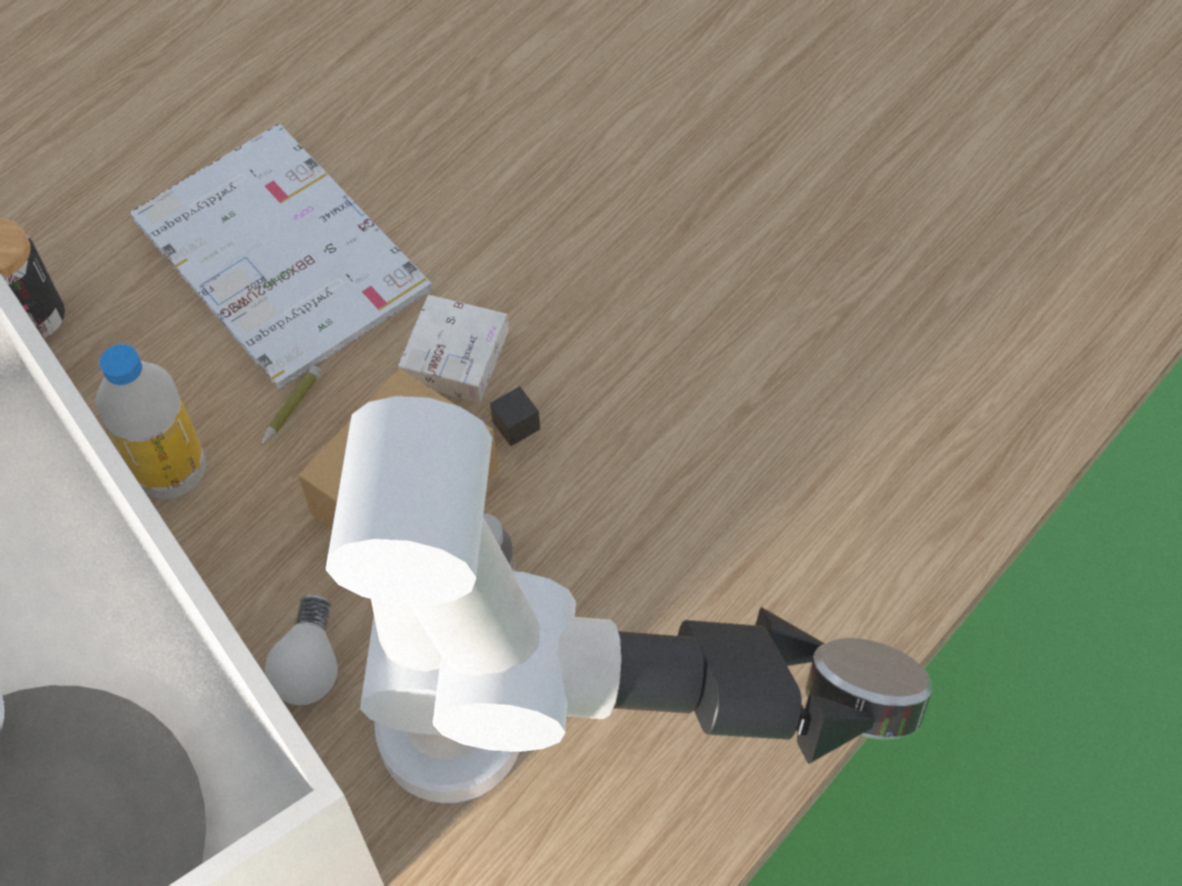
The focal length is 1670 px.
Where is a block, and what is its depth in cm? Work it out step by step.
Pixel: (515, 415)
Edges: (503, 395), (527, 437)
Span in pixels = √((527 − 503)² + (437 − 395)²) = 48 px
Physical span ≈ 4.2 cm
Depth = focal length × physical span ÷ span in pixels = 1670 × 4.2 ÷ 48 = 146.1 cm
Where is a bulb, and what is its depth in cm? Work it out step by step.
Pixel: (303, 656)
Edges: (271, 649), (332, 649)
Span in pixels = 332 − 271 = 61 px
Physical span ≈ 4.7 cm
Depth = focal length × physical span ÷ span in pixels = 1670 × 4.7 ÷ 61 = 128.7 cm
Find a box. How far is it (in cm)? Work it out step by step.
Pixel: (454, 348)
Edges: (412, 329), (496, 362)
Span in pixels = √((496 − 412)² + (362 − 329)²) = 90 px
Physical span ≈ 8.1 cm
Depth = focal length × physical span ÷ span in pixels = 1670 × 8.1 ÷ 90 = 150.3 cm
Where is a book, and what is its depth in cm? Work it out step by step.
Pixel: (280, 254)
Edges: (210, 310), (346, 194)
Span in pixels = √((346 − 210)² + (310 − 194)²) = 179 px
Physical span ≈ 17.2 cm
Depth = focal length × physical span ÷ span in pixels = 1670 × 17.2 ÷ 179 = 160.5 cm
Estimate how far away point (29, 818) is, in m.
1.279
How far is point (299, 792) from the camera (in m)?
1.290
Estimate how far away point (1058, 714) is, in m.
2.270
